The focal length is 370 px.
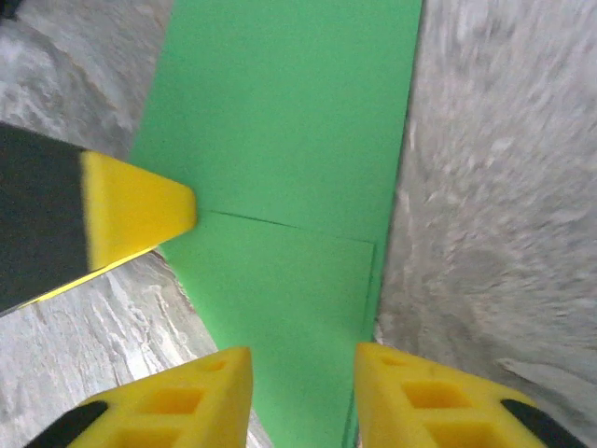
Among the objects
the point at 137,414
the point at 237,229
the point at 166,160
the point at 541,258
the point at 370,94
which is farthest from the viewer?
the point at 166,160

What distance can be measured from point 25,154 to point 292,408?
0.11 m

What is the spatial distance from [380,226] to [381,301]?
2.3 cm

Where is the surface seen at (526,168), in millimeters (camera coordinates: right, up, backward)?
(57, 14, -90)

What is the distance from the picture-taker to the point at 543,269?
0.09 metres

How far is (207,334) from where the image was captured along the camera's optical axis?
15.1 cm

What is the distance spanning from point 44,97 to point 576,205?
274 millimetres

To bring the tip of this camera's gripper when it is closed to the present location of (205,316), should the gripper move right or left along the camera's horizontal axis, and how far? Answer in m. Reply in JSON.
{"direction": "left", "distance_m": 0.039}

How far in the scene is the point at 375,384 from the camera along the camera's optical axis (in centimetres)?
7.3

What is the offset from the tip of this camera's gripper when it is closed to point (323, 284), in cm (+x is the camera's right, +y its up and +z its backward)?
(0.7, 1.6, -2.6)

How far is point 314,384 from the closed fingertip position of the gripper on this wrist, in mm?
32

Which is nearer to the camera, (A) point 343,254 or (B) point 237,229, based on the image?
(A) point 343,254

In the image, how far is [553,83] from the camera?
0.09m

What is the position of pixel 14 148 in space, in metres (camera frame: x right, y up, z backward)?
(-0.076, 0.020, -0.096)

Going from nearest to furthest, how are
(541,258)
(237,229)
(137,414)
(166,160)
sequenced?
(137,414), (541,258), (237,229), (166,160)

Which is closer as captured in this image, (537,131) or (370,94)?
(537,131)

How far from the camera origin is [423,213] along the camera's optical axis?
10.4cm

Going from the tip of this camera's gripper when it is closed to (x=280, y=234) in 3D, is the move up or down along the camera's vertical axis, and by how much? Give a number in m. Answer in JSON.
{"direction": "up", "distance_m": 0.032}

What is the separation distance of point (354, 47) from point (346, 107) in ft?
0.06

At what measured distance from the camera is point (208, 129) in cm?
14.7

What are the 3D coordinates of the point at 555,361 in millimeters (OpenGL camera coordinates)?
(62, -33, -87)

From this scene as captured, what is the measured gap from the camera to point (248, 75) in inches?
5.36

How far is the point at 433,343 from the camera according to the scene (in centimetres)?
10.3

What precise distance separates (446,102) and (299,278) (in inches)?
2.76

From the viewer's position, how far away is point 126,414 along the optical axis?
61 mm

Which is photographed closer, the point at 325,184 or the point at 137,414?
the point at 137,414

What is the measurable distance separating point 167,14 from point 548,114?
0.16 metres
